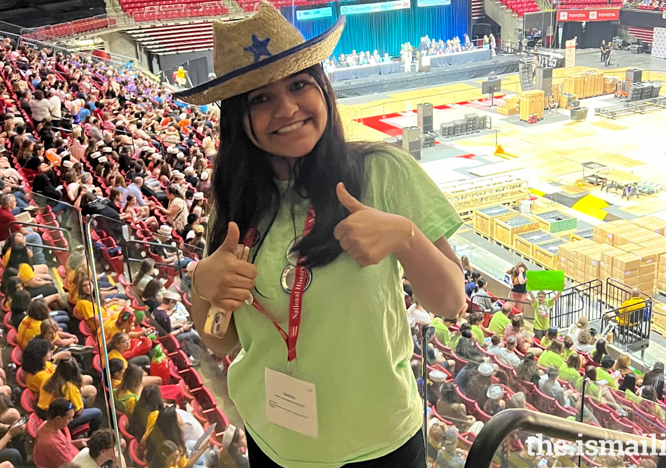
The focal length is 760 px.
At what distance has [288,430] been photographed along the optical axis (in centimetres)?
129

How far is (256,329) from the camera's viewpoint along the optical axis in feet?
4.26

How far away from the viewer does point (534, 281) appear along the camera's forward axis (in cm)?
732

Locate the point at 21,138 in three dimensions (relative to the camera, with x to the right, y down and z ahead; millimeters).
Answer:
(-2852, -875, 6951)

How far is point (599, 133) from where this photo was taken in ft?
59.0

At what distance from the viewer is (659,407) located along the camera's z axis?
8.56ft

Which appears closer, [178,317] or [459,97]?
[178,317]

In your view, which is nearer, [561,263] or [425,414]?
[425,414]

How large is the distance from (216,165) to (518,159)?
15624 mm

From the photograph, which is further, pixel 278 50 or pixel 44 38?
pixel 44 38

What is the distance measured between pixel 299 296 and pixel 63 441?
5.30 ft

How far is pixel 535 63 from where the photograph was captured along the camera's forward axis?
2309 cm

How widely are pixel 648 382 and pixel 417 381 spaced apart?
4.45 meters

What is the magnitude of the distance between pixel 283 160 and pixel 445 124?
17.6 metres

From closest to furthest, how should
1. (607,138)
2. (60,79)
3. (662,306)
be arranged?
(662,306), (60,79), (607,138)

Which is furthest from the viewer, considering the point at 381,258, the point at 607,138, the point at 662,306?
the point at 607,138

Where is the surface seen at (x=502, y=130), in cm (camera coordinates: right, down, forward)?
(418, -256, 1884)

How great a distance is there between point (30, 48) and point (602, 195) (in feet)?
38.8

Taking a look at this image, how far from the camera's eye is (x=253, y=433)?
1.37 meters

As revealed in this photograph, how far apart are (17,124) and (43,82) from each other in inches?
105

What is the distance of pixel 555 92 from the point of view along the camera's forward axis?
20.4 m

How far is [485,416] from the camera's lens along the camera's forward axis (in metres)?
2.41

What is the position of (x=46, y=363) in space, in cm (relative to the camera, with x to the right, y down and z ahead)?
(-101, 46, 268)
